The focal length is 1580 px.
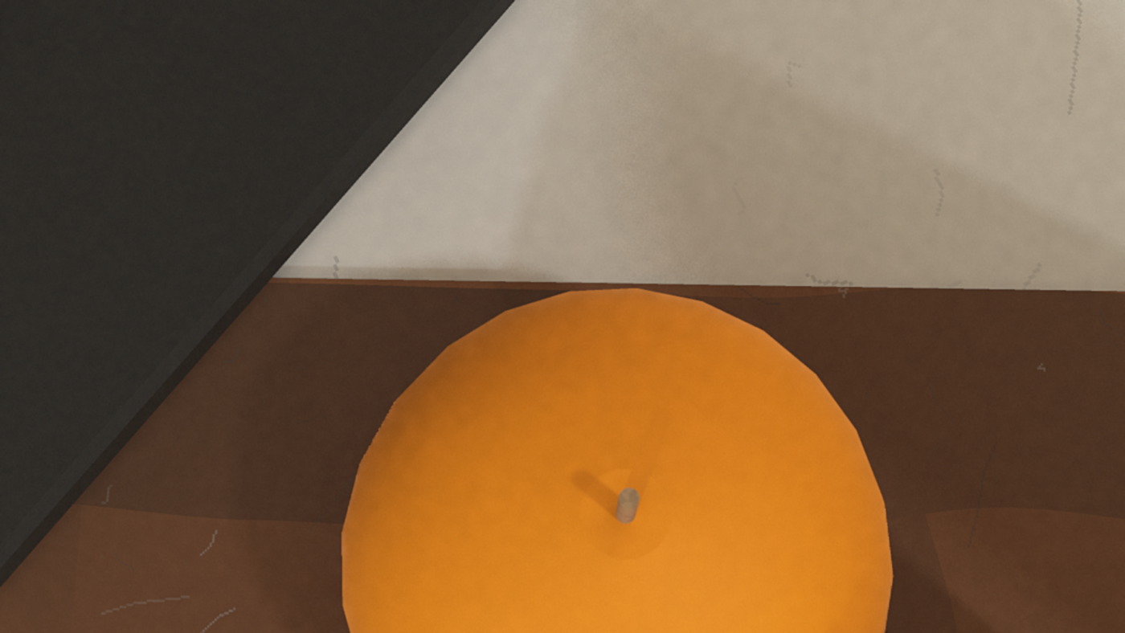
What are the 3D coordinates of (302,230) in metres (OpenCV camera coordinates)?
(-0.046, -0.015, 0.281)

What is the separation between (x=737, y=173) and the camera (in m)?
0.293

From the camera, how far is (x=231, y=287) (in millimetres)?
274

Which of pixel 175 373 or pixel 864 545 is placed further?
pixel 175 373

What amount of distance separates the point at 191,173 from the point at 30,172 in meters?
0.029

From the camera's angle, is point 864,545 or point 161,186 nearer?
point 864,545

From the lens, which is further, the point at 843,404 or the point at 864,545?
the point at 843,404

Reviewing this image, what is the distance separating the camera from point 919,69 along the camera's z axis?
0.982 ft

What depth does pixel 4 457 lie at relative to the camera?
10.41 inches

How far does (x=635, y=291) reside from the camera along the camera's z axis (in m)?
0.228

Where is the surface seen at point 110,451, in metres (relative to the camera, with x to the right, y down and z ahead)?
(-0.077, 0.023, 0.269)

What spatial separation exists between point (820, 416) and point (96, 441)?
125 mm

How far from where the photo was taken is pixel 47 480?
0.263 metres

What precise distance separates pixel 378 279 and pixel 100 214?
1.96 inches

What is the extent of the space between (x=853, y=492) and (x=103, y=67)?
0.159 m

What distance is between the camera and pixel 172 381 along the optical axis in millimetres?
273

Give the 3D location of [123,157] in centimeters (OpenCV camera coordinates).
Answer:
(-7.8, -2.8, 28.1)

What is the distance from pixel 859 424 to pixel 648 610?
93 mm

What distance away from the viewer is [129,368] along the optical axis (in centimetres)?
26.9

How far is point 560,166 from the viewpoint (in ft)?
0.961

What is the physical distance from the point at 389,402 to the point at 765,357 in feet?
0.279
